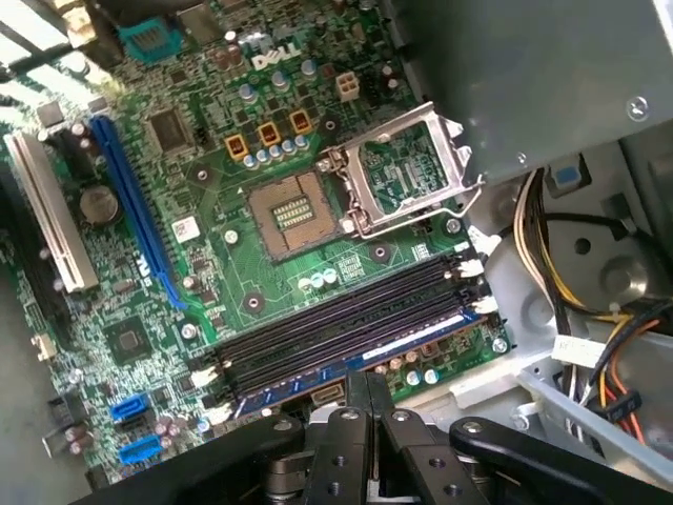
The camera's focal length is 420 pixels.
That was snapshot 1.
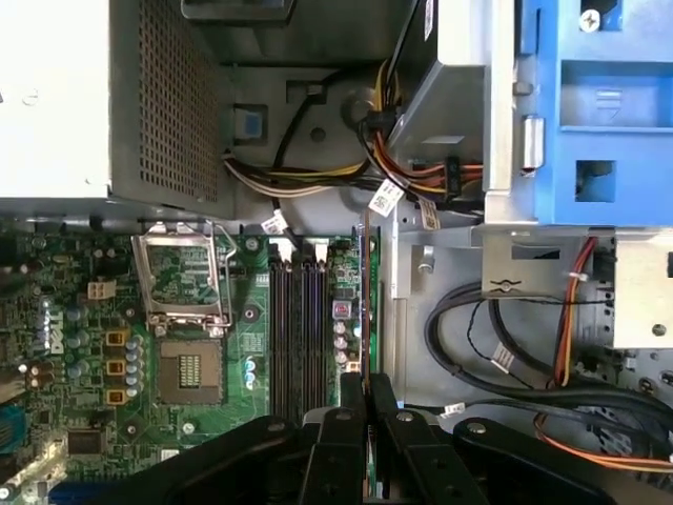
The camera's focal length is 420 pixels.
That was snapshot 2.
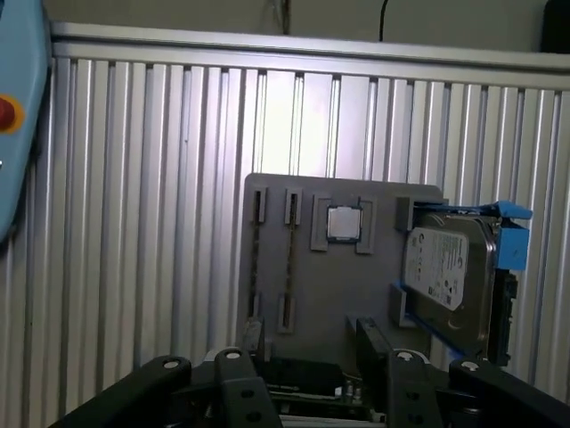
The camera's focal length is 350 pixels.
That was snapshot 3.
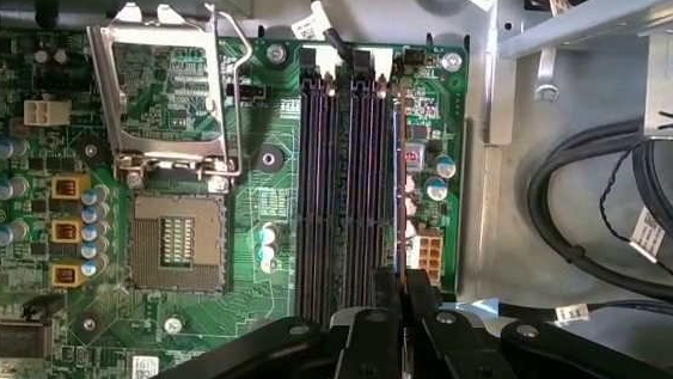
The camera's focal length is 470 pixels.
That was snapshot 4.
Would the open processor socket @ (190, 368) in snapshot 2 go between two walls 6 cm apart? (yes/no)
yes
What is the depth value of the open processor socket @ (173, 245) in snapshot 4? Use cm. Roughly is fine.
20 cm
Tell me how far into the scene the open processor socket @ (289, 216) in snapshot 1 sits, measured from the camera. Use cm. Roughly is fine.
23 cm
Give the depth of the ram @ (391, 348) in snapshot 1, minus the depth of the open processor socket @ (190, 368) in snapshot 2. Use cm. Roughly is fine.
-6 cm
